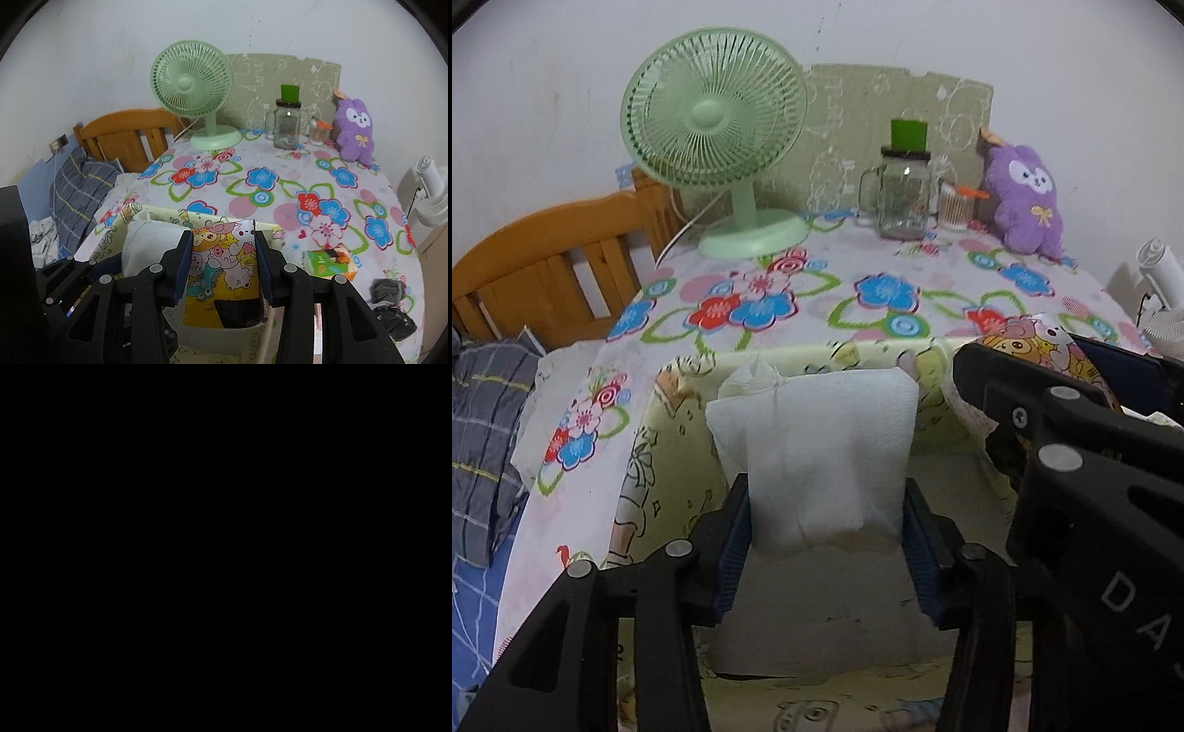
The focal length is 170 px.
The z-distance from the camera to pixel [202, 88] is 0.351 metres.
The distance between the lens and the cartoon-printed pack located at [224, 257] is 0.102 metres.
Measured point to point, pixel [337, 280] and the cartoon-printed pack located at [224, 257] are 0.068 metres apart.
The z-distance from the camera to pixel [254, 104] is 0.545 metres.
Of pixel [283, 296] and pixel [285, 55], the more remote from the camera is pixel [285, 55].
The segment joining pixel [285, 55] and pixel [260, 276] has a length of 0.598 metres.
